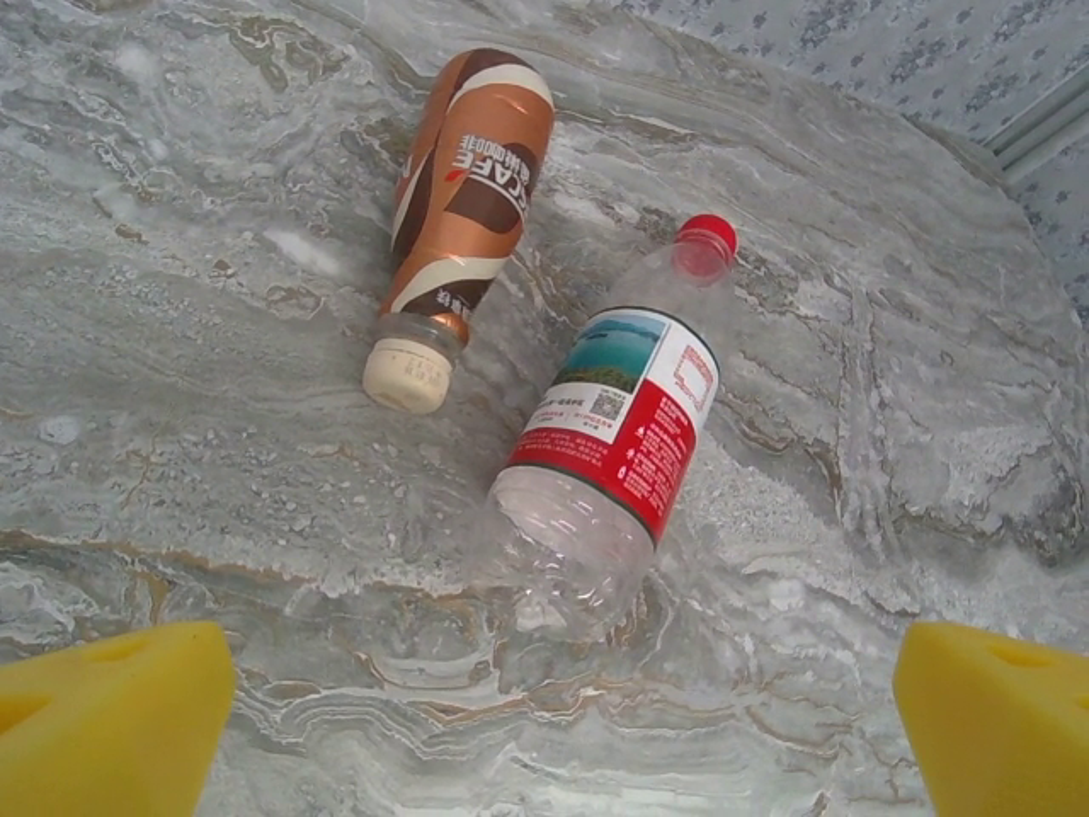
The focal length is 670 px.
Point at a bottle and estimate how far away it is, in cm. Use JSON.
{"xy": [470, 169], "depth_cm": 26.9}
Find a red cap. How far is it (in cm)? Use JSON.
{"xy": [705, 222], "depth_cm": 34.6}
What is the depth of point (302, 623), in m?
0.226
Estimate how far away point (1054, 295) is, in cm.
60.0
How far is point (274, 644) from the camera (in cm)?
22.0
